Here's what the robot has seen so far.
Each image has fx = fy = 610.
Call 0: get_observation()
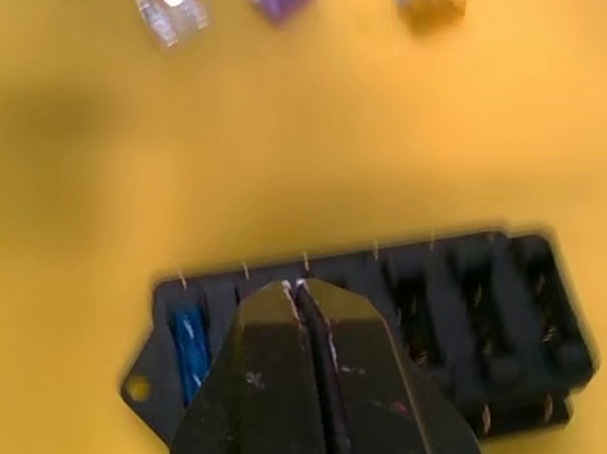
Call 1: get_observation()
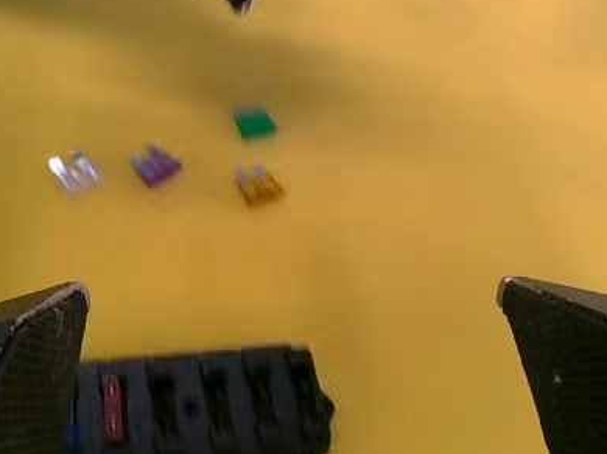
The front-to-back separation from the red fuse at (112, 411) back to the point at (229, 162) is 98 mm.
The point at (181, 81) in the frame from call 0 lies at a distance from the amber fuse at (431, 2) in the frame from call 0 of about 78 mm.
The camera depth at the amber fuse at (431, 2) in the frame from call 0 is 187 mm.
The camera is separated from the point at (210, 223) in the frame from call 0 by 152 mm.
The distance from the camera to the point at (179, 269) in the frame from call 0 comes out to 145 mm.
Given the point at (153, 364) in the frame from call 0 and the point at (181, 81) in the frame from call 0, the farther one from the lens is the point at (181, 81) in the frame from call 0.
